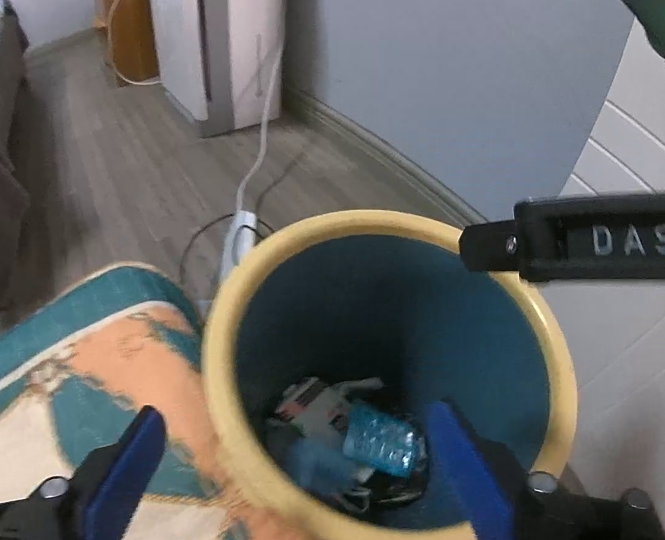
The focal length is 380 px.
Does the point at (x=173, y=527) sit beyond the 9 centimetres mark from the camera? yep
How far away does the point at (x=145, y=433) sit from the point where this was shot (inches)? 3.4 inches
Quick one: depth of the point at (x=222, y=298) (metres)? 0.233 metres
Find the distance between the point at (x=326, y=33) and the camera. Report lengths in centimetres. 75.7 centimetres
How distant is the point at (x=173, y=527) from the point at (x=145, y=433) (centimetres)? 12.8 centimetres
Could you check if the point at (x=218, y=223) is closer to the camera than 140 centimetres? yep
